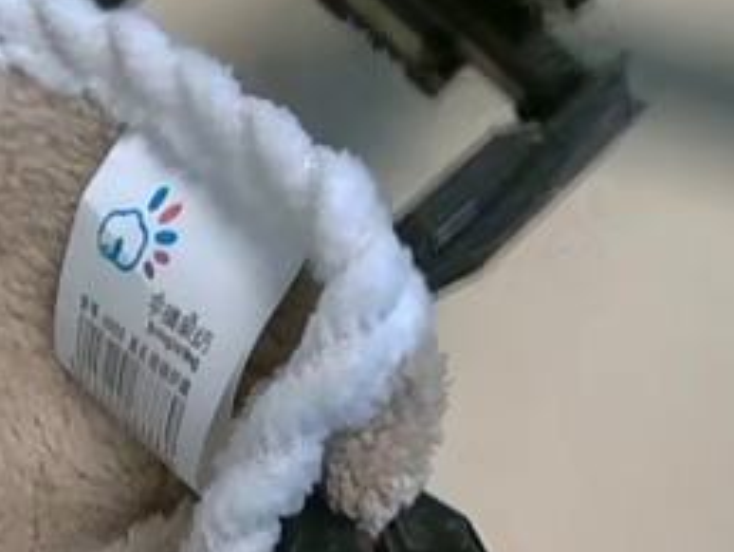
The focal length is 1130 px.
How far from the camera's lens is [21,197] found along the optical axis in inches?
4.92

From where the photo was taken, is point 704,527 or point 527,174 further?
point 704,527

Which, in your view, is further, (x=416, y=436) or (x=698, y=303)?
(x=698, y=303)

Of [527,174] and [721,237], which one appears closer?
[527,174]

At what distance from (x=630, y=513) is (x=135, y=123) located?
0.537 ft

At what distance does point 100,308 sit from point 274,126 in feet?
0.093

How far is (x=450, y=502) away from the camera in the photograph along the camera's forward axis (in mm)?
232

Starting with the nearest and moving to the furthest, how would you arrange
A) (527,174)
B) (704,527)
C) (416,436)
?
(416,436), (527,174), (704,527)

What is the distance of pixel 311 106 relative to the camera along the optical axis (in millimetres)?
298

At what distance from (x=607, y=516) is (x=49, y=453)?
5.67 inches

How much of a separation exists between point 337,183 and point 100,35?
3.0 centimetres

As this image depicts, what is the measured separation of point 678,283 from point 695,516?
6.9cm

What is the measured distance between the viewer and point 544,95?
0.671 feet

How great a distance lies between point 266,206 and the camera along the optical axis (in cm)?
11.2

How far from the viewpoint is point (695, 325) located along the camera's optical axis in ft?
0.939

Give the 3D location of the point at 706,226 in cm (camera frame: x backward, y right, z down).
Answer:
(-31.2, 9.0, -1.2)

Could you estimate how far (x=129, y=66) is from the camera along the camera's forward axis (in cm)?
11.7

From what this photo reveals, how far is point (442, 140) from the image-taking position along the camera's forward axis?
304 mm

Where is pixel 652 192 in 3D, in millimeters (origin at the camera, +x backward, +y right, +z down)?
(-315, 77, -22)

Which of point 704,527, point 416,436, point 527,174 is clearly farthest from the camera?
point 704,527

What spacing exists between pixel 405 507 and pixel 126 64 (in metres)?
0.054

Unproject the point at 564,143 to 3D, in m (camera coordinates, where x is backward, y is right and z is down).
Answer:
(-0.186, 0.031, -0.021)

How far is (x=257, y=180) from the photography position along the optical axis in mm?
113
